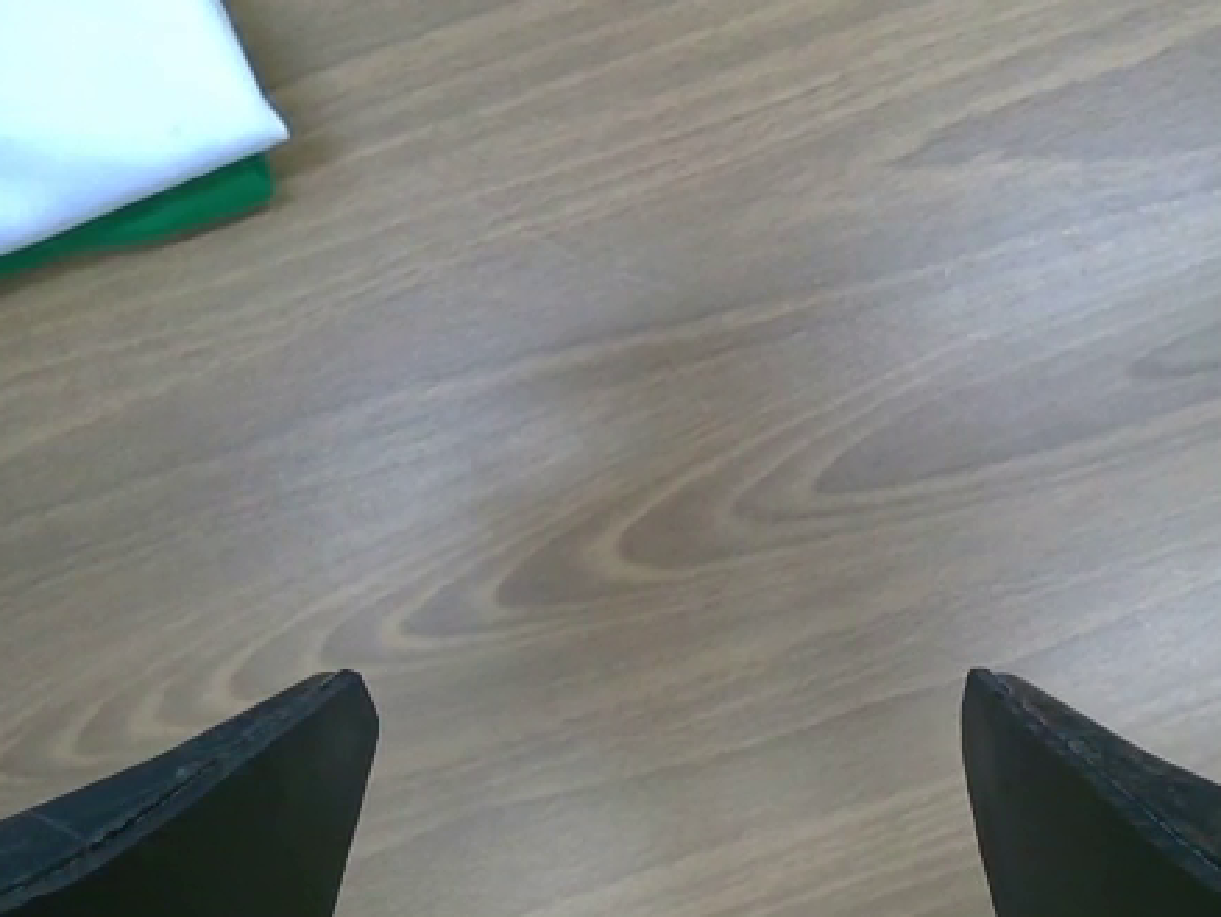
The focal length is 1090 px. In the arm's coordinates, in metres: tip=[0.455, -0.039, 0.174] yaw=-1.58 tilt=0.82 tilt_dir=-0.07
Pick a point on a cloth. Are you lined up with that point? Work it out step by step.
Cloth: at (26, 68)
Where the gripper would land, going straight down: (651, 589)
Offset right in the image: about -0.131 m
Offset up in the image: about 0.117 m
Image right, in the arm's axes = (cos(yaw), sin(yaw)) = (cos(-1.58), sin(-1.58)) = (-0.009, -1.000)
Image up, in the arm's axes = (-sin(yaw), cos(yaw)) = (1.000, -0.009)
Move = offset right * image right + offset up * image up = -0.131 * (-0.009, -1.000) + 0.117 * (1.000, -0.009) = (0.118, 0.130) m
New position = tip + move = (0.455, -0.039) + (0.118, 0.130) = (0.573, 0.091) m
Distance to move = sqrt(0.118^2 + 0.130^2) = 0.176 m
Lined up (within 0.02 m)? 0.176 >= 0.02, so no
